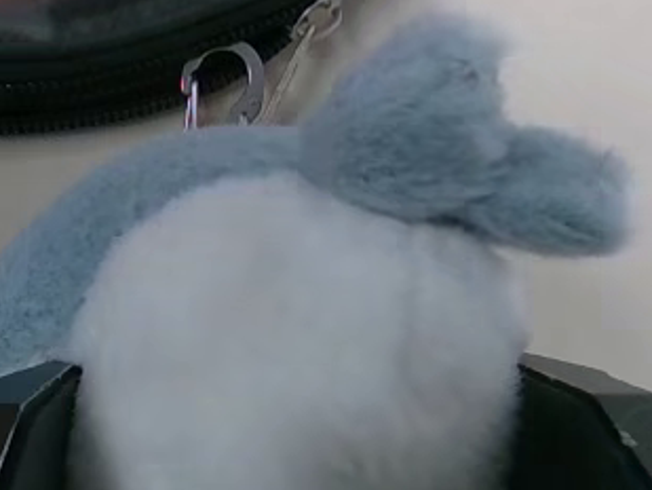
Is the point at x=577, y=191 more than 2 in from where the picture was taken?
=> Yes.
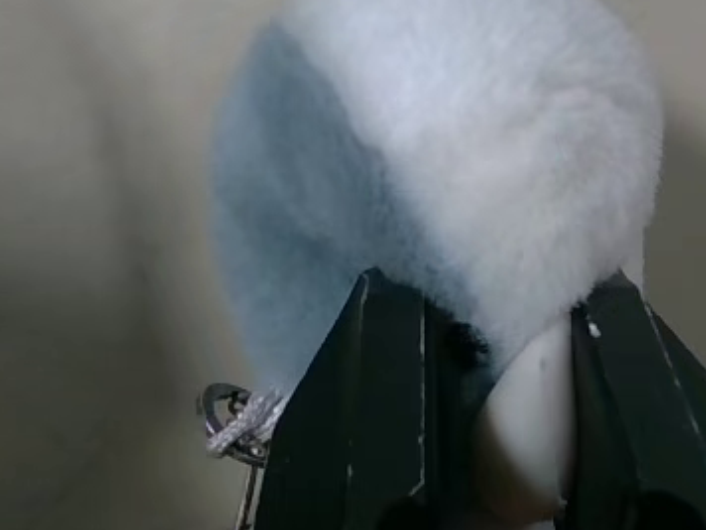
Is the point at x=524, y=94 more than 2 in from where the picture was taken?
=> Yes.
